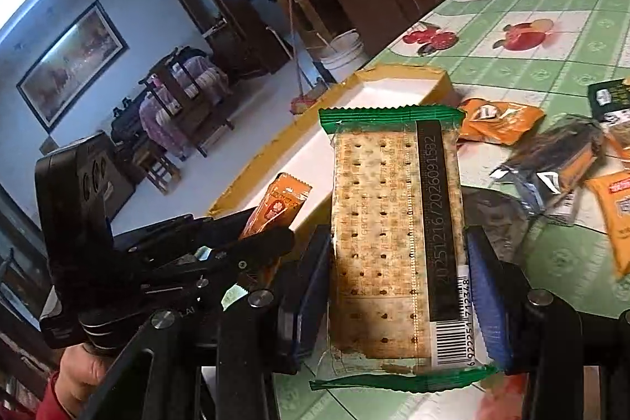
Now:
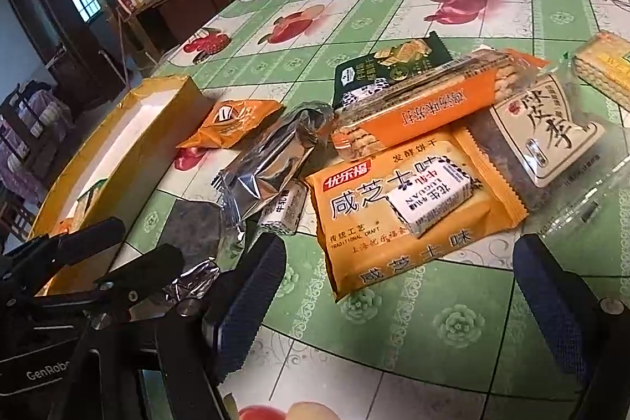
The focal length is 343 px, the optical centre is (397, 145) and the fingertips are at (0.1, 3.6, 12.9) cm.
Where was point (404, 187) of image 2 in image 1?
out of view
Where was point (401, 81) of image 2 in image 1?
out of view
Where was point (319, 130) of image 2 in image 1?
[600, 143]
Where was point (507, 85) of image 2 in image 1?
out of view
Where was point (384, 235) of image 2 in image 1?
out of view
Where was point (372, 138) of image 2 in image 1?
out of view
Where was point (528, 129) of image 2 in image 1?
out of view
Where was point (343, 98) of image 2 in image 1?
[605, 117]
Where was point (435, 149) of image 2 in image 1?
out of view
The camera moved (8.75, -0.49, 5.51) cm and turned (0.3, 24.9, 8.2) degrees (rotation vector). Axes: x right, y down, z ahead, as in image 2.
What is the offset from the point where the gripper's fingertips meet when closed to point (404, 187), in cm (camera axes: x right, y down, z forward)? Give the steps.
In image 1: out of view, so can't triangulate
Depth ≈ 14.8 cm
Right of the camera = (x - centre x) × depth / focal length = (404 - 397) × 14.8 / 343 = 0.3 cm
Down from the camera = (y - centre y) × depth / focal length = (187 - 145) × 14.8 / 343 = 1.8 cm
From the fingertips = (right, down, depth) - fingertips = (0.3, 1.8, 14.8) - (0.1, 3.6, 12.9) = (0.2, -1.8, 1.9) cm
Between the fingers? no
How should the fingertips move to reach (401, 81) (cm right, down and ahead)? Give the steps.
In image 1: out of view, so can't triangulate
Depth ≈ 24.1 cm
Right of the camera = (x - centre x) × depth / focal length = (401 - 397) × 24.1 / 343 = 0.3 cm
Down from the camera = (y - centre y) × depth / focal length = (81 - 145) × 24.1 / 343 = -4.5 cm
From the fingertips = (right, down, depth) - fingertips = (0.3, -4.5, 24.1) - (0.1, 3.6, 12.9) = (0.2, -8.1, 11.2) cm
Between the fingers? no
